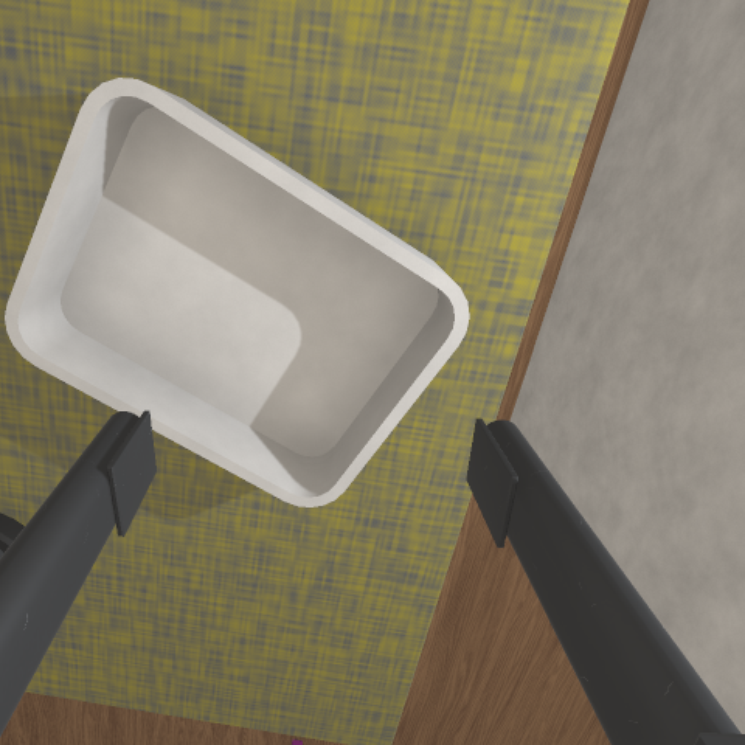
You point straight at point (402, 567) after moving 7.3 centimetres to the right and 23.4 centimetres down.
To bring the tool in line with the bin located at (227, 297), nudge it left.
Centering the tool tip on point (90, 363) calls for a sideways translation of 14.0 centimetres to the left.
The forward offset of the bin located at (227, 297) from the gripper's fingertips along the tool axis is 21.1 centimetres.
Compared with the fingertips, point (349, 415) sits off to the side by 2.6 centimetres to the right.
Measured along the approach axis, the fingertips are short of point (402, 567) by 20.5 centimetres.
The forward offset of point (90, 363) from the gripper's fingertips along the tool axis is 18.4 centimetres.
